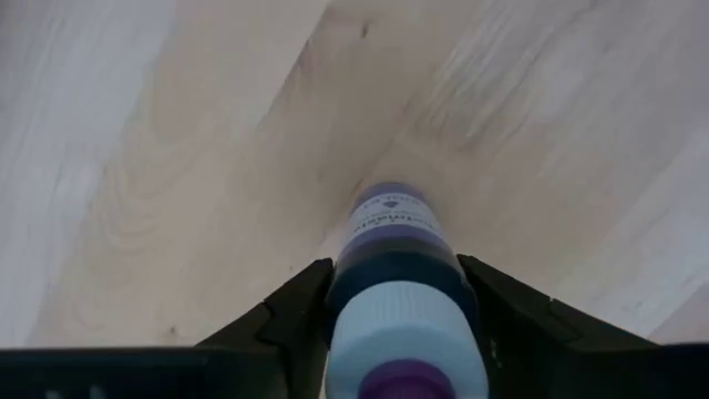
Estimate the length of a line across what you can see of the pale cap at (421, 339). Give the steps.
Real size ≈ 2.5 cm
Edges: (331, 340), (474, 339)
Apparent size = √((474 - 331)² + (340 - 339)²) = 143 px
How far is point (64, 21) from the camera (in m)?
0.136
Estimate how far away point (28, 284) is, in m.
0.168
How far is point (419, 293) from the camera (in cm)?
6.9
